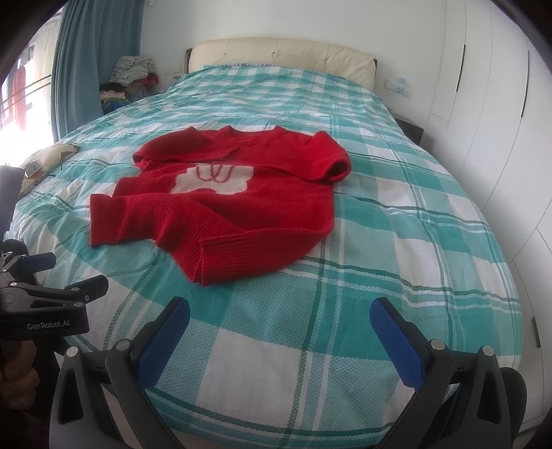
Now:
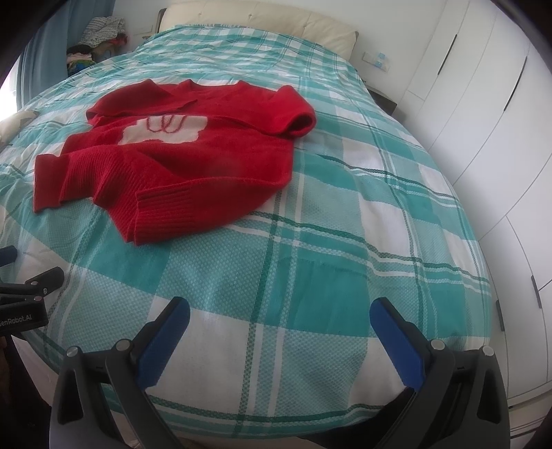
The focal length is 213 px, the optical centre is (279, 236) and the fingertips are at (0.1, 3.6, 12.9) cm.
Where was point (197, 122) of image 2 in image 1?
[244, 171]
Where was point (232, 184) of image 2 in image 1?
[285, 234]
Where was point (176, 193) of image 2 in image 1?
[237, 243]
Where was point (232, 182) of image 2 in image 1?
[285, 232]
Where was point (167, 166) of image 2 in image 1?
[225, 216]
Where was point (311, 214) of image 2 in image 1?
[352, 256]
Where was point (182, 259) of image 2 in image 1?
[243, 298]
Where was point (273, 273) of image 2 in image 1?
[321, 309]
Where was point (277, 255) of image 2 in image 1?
[325, 294]
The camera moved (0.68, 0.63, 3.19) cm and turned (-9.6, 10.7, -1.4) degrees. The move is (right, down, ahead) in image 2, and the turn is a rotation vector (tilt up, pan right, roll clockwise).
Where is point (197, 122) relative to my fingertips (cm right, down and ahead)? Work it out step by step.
In image 1: (244, 171)
Lens distortion: too large to triangulate
Depth ≈ 25.1 cm
Right of the camera ≈ -11.5 cm
Down from the camera ≈ -16.1 cm
Offset = (right, down, depth) − fingertips = (-11.5, -16.1, 25.1) − (0.1, 3.6, 12.9) = (-11.6, -19.7, 12.2) cm
Would closing now pinch that exact spot? no
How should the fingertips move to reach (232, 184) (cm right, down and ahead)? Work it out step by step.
In image 1: (285, 234)
Lens distortion: too large to triangulate
Depth ≈ 17.0 cm
Right of the camera ≈ -3.9 cm
Down from the camera ≈ -4.3 cm
Offset = (right, down, depth) − fingertips = (-3.9, -4.3, 17.0) − (0.1, 3.6, 12.9) = (-4.0, -7.9, 4.1) cm
Would closing now pinch that exact spot? no
